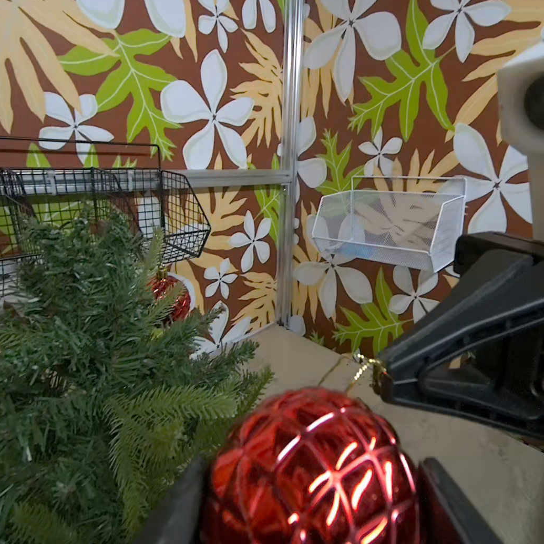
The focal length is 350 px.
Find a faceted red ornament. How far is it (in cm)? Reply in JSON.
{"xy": [311, 501], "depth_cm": 6.9}
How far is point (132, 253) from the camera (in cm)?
28.2
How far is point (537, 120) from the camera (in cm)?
12.6
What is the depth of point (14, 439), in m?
0.198
